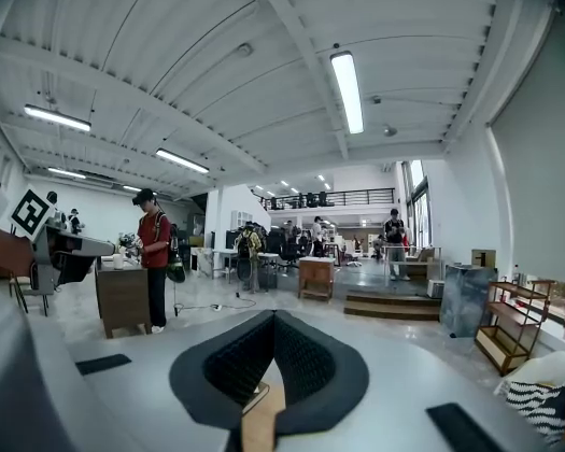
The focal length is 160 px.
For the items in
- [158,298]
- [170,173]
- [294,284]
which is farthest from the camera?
[170,173]

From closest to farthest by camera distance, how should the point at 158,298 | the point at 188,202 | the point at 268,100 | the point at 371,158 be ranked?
1. the point at 158,298
2. the point at 268,100
3. the point at 371,158
4. the point at 188,202

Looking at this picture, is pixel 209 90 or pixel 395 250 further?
pixel 395 250

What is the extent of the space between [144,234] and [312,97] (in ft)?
8.521

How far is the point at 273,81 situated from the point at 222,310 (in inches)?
122.29

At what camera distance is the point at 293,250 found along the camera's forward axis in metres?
4.190

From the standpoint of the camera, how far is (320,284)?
2976 millimetres

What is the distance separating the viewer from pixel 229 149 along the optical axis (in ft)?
9.311

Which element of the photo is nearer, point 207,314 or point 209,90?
point 209,90

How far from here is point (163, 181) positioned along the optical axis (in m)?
4.521

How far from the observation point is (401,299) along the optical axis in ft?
6.958

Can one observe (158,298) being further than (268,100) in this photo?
No

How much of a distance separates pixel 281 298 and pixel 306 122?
3037 millimetres

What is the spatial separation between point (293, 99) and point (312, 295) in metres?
3.289

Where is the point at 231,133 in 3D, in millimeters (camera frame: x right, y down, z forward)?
(-875, -1619, 2575)

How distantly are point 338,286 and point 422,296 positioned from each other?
4.866ft

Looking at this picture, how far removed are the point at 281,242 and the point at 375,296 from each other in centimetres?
257.4

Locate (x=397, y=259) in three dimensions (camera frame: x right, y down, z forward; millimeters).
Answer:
(2341, 677, 2904)

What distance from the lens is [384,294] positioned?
2.391 meters

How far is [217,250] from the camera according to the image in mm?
4123

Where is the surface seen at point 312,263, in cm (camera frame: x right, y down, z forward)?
(54.2, 66.4, 285.8)

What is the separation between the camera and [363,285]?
2.771 metres

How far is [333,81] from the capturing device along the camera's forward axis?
1493 millimetres
